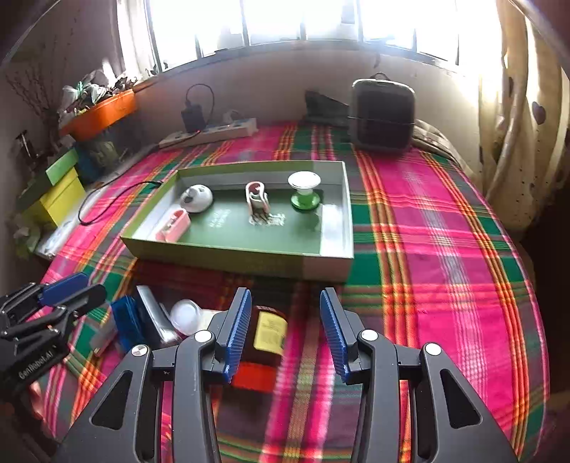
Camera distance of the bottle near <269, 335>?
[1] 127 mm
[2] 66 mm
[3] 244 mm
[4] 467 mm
1
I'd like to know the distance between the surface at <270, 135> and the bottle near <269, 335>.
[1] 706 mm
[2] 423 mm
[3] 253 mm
2
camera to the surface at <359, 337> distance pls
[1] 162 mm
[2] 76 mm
2
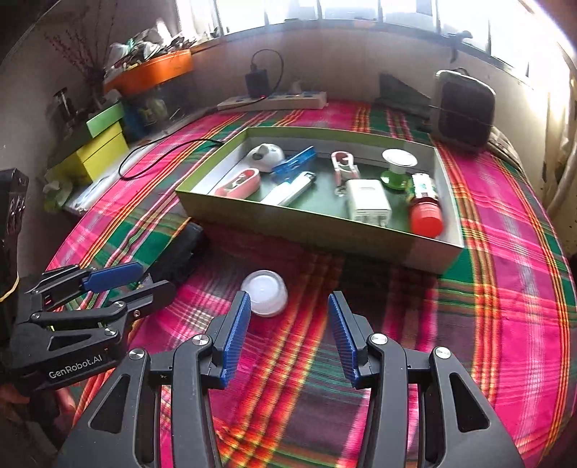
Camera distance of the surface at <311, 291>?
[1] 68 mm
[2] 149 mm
2
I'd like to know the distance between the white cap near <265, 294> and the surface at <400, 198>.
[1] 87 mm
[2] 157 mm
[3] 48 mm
2
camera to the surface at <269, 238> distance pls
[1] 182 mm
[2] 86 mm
1
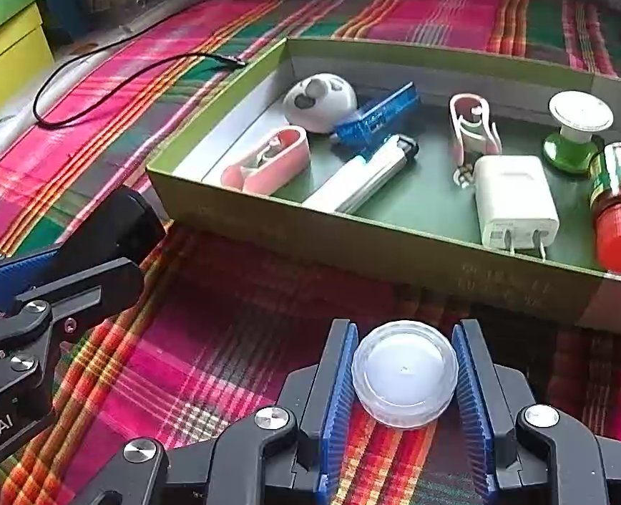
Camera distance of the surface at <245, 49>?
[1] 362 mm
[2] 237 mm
1
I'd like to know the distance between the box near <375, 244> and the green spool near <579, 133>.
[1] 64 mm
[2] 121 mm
2
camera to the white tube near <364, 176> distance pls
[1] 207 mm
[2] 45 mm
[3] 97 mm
1
